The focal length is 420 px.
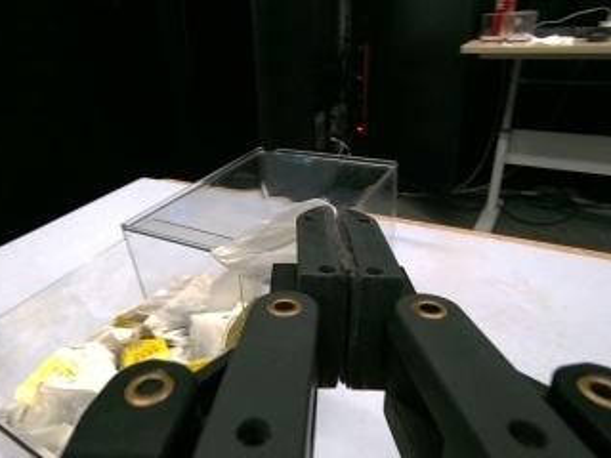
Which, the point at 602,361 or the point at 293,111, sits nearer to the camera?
the point at 602,361

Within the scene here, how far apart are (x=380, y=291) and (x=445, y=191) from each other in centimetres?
171.9

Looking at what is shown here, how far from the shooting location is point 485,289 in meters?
0.388

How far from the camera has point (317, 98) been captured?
6.099 feet

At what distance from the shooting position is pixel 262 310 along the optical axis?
7.1cm

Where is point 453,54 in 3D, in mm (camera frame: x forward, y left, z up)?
(1454, -518, 612)

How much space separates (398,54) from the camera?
5.596 ft

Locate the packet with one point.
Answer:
(277, 233)

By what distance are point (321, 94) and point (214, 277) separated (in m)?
1.729

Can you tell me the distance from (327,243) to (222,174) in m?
0.312

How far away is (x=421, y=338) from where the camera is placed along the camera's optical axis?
0.212 feet

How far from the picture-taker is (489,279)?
39.9 cm

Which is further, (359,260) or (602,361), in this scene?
(602,361)

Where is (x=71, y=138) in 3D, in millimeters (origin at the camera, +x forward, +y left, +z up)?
(1202, 687, 267)

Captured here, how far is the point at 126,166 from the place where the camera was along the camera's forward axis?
1.391m

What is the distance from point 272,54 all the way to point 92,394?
1.392 m

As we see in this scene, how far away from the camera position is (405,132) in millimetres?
1803

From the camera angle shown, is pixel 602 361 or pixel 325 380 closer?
pixel 325 380
